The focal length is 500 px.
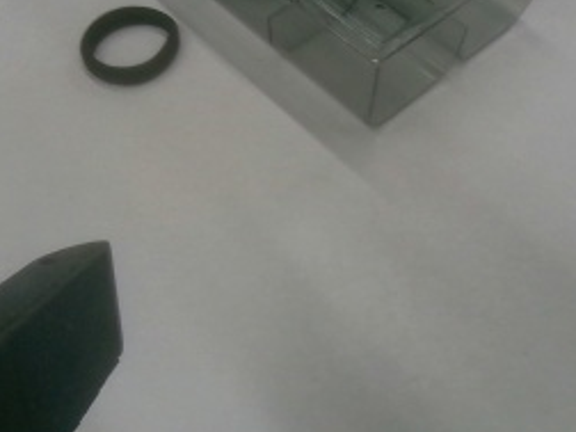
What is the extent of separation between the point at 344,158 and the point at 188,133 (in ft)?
0.223

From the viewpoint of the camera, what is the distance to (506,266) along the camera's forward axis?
0.611 ft

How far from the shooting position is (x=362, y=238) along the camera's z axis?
0.632ft

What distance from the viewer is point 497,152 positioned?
0.212 metres

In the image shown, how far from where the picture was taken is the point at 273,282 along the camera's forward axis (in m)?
0.185

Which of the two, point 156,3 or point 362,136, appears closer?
point 362,136

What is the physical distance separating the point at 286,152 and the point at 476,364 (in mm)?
112

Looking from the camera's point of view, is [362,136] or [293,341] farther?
[362,136]

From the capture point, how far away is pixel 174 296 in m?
0.182

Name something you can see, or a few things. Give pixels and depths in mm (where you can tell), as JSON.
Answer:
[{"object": "box", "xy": [369, 19], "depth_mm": 245}, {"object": "ring", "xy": [131, 44]}]

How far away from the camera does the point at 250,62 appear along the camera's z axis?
9.37 inches

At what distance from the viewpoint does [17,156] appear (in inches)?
8.40

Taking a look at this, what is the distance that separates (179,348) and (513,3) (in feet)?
0.701

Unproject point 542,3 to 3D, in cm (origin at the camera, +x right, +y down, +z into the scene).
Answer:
(13.6, -11.3, 25.8)

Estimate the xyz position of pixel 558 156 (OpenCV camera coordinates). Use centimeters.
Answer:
(11.8, -2.6, 21.0)

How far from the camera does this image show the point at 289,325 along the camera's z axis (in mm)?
177

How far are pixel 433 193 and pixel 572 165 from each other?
6.5 cm

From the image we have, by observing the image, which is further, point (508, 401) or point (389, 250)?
point (389, 250)
